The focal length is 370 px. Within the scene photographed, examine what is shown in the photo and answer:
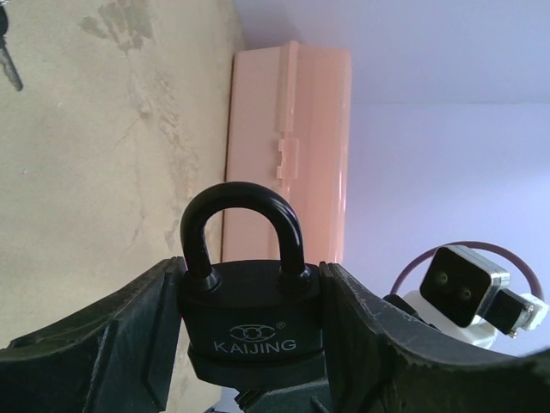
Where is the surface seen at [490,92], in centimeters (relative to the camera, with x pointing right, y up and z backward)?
(49.5, 26.2, -84.8)

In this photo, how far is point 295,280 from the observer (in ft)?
0.428

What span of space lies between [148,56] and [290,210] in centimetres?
32.8

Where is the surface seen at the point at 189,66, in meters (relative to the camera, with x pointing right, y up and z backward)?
(-0.113, 0.183, -0.484)

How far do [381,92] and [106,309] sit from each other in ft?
2.958

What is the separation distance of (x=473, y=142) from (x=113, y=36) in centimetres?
81.4

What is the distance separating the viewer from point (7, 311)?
22.5 centimetres

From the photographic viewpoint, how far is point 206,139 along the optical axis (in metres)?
0.563

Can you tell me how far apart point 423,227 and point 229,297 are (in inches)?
30.53

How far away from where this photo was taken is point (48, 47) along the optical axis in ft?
0.810

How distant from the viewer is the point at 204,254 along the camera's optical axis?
0.130m

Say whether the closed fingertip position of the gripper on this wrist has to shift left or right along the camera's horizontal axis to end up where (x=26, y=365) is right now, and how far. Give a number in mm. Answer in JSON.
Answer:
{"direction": "left", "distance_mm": 25}

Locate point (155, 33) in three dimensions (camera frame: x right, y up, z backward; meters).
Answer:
(-0.127, 0.185, -0.393)

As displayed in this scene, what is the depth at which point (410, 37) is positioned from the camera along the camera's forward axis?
2.351 ft

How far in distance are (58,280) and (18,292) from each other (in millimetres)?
36

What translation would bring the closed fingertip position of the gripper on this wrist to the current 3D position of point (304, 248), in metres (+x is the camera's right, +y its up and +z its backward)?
(0.060, -0.046, -0.486)

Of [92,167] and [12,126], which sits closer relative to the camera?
[12,126]

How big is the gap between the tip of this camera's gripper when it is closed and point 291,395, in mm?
69

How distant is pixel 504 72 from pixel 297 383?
87.3 centimetres

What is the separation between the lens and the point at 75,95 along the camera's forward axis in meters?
0.276

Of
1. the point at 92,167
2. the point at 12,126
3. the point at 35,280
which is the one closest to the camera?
the point at 12,126

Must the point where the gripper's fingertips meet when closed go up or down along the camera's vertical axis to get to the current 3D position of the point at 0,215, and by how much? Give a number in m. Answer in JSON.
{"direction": "up", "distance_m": 0.020}

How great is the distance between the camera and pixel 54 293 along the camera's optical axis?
264 mm

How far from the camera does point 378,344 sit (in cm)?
7.2

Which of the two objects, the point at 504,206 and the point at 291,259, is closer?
the point at 291,259

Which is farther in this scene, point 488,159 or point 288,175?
point 488,159

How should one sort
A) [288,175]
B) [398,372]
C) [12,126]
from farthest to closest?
[288,175]
[12,126]
[398,372]
